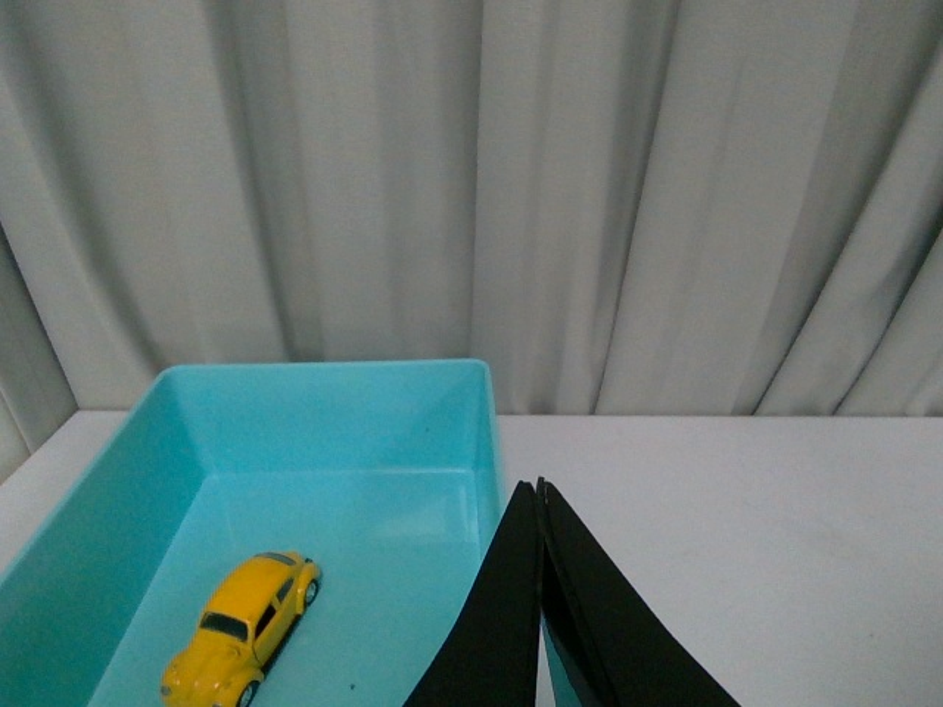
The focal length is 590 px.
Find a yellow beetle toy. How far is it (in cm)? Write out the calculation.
Pixel: (243, 648)
Opposite edges: (202, 611), (274, 655)
Size in pixels = sqrt((274 - 202)^2 + (655 - 611)^2) = 84 px
Physical size ≈ 4.7 cm
Distance from the camera = focal length * physical size / size in pixels = 590 * 4.7 / 84 = 33.0 cm
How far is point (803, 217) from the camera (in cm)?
44.3
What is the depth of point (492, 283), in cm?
47.1
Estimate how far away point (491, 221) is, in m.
0.44
